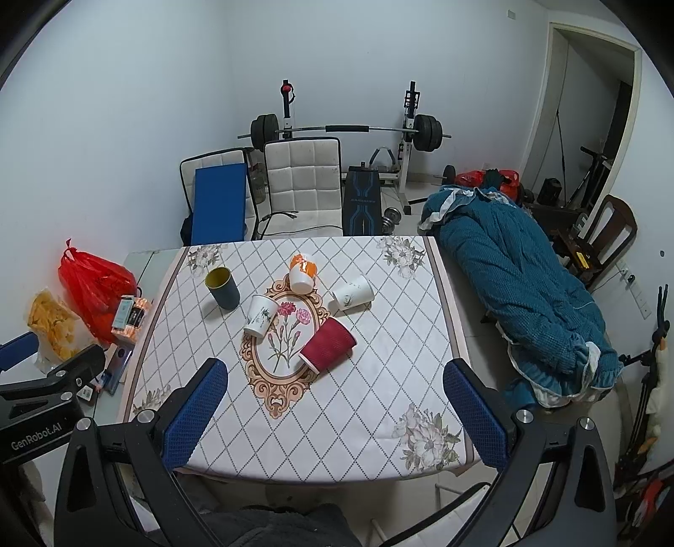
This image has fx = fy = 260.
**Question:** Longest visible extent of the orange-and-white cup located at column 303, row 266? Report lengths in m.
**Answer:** Approximately 0.107 meters

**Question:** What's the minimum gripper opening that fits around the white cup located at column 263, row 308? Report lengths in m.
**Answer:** Approximately 0.060 meters

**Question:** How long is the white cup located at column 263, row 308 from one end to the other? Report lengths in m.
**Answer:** Approximately 0.097 meters

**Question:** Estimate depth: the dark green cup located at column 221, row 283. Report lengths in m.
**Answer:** Approximately 0.633 meters

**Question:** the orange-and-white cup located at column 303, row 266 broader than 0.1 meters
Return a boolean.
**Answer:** False

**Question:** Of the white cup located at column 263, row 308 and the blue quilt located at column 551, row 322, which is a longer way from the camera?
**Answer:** The blue quilt

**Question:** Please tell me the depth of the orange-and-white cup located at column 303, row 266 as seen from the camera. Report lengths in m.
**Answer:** Approximately 0.662 meters

